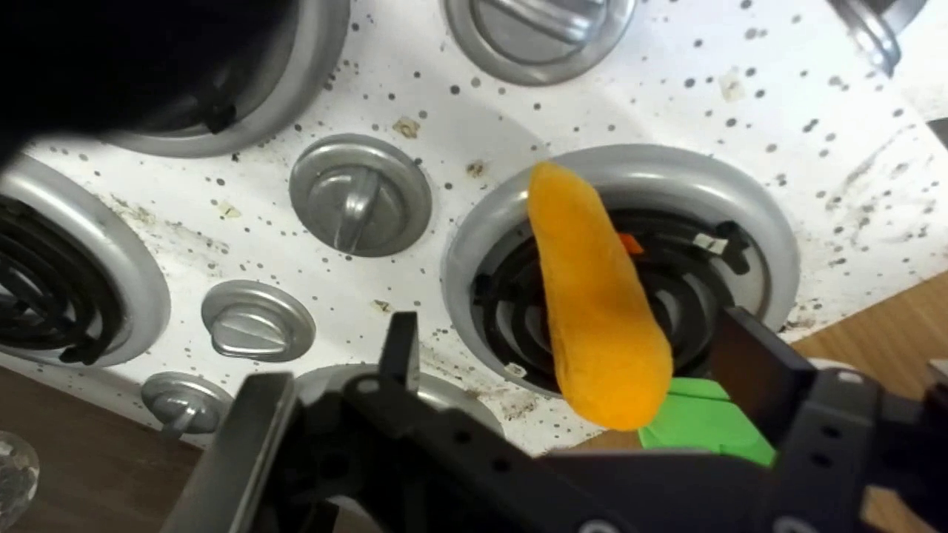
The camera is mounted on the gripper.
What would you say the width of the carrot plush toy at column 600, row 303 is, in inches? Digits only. 1
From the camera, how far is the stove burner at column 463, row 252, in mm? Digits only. 208
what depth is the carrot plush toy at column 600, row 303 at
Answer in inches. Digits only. 6
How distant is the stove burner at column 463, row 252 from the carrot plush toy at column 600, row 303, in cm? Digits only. 7
